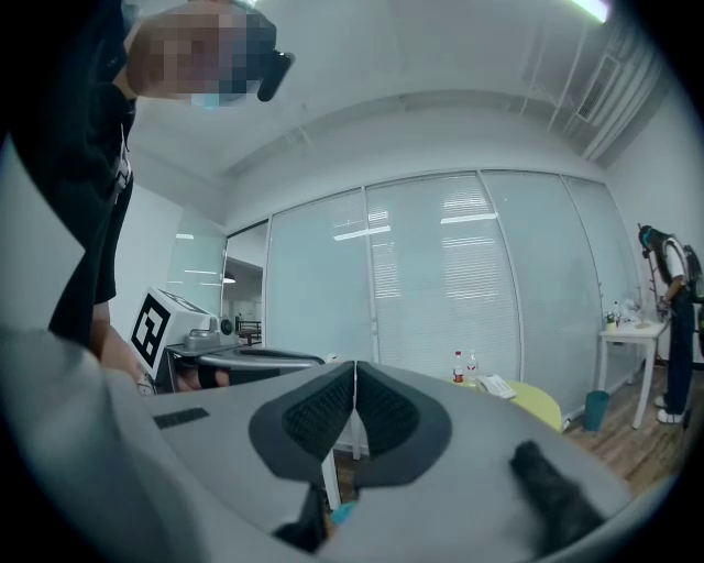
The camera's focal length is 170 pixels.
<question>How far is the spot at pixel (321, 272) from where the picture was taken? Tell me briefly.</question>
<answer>The spot at pixel (321, 272) sits 1.43 m from the camera.</answer>
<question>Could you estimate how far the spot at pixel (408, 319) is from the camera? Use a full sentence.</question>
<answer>Relative to the camera, the spot at pixel (408, 319) sits at a depth of 1.17 m.</answer>
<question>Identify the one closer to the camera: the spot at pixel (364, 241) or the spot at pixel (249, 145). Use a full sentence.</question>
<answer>Depth-wise, of the spot at pixel (364, 241) and the spot at pixel (249, 145), the nearer is the spot at pixel (364, 241).</answer>
